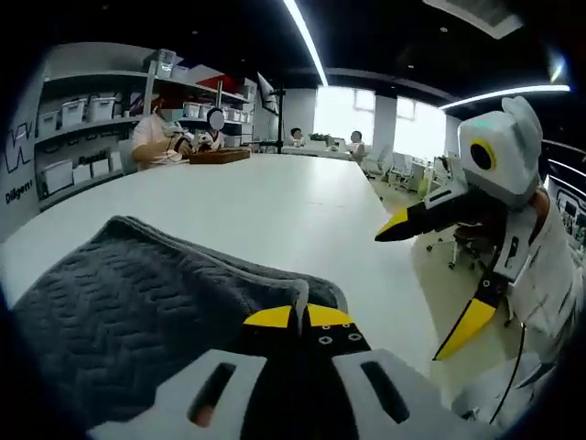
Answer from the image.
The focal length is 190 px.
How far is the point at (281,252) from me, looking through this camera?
231 millimetres

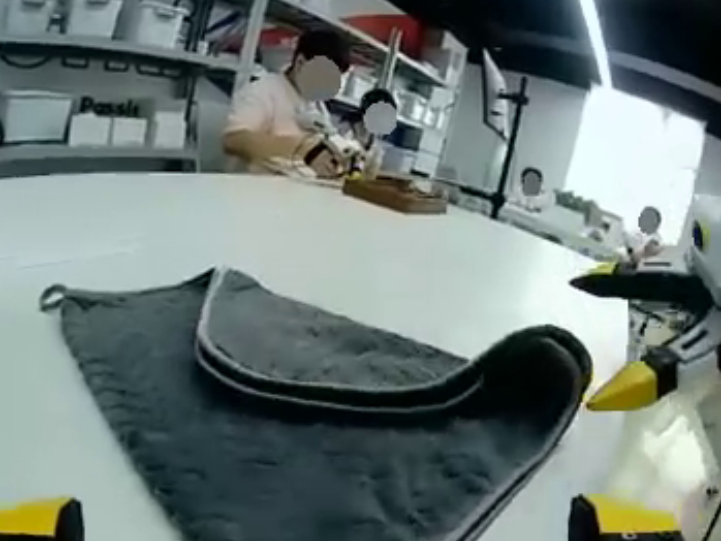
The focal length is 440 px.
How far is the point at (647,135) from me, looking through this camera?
4638 millimetres

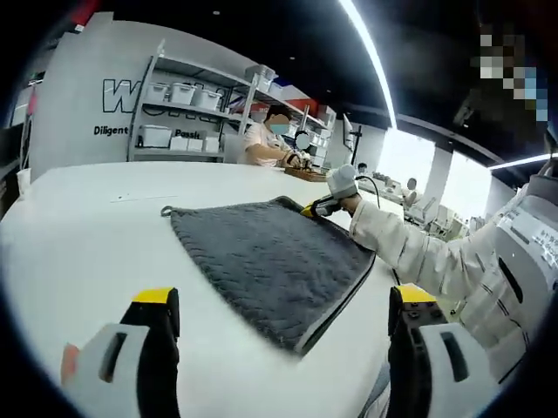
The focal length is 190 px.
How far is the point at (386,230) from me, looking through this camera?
373 millimetres

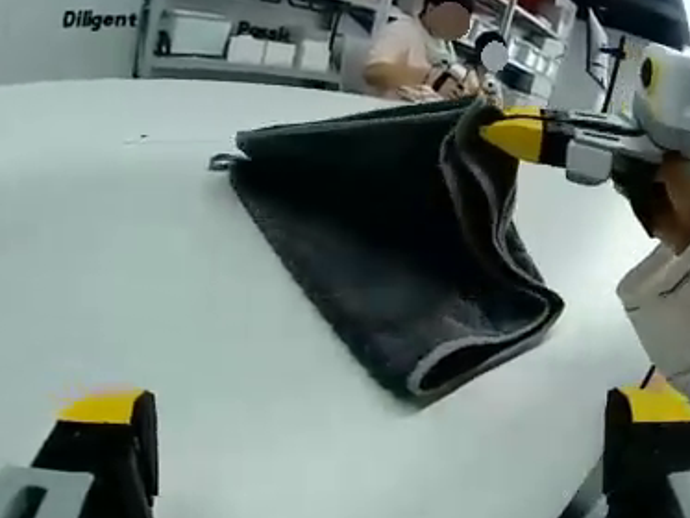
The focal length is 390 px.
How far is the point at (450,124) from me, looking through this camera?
274 millimetres

